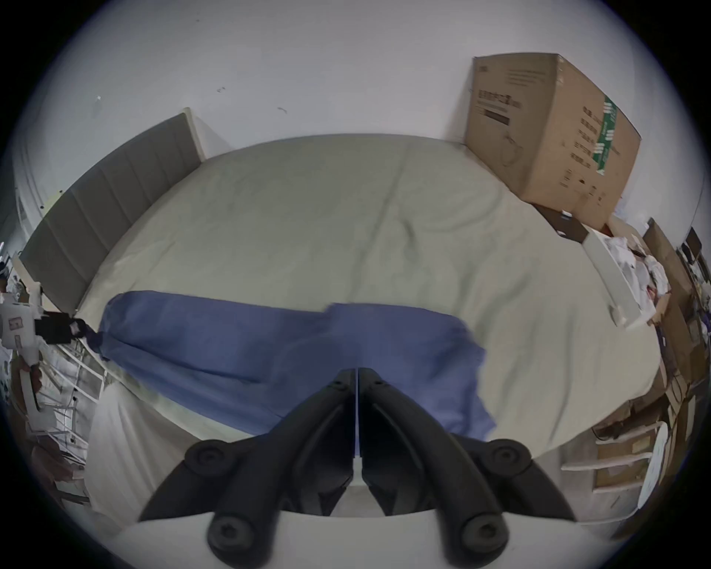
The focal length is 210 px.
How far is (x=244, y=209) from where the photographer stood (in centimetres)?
43.1

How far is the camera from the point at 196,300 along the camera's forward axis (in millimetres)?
276

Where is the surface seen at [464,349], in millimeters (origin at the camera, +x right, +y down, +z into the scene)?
(127, 75, 216)

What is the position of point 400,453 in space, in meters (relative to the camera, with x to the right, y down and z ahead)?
(0.014, 0.054, 0.053)

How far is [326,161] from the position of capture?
1.929 ft

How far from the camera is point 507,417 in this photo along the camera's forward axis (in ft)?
0.549

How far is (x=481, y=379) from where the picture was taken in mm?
199

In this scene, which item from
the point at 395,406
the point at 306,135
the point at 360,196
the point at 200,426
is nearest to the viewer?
the point at 395,406

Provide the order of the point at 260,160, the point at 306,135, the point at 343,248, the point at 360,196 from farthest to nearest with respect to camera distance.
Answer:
1. the point at 306,135
2. the point at 260,160
3. the point at 360,196
4. the point at 343,248

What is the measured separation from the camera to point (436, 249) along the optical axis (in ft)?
1.073

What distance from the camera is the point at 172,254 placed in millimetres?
359

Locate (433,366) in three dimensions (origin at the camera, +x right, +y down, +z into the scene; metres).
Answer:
(0.085, 0.089, 0.210)

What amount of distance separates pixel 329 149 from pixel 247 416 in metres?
0.810

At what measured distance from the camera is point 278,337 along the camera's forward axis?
24.0cm

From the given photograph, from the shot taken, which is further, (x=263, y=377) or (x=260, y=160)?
(x=260, y=160)

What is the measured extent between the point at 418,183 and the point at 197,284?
53.4 centimetres

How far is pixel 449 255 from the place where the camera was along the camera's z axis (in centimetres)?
31.7

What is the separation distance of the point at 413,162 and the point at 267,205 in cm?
45.8

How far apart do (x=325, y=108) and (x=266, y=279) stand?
961 mm

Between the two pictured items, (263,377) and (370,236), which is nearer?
(263,377)

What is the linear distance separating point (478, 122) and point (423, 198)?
2.245ft

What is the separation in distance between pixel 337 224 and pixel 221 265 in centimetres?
22.3

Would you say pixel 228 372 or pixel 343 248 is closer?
pixel 228 372
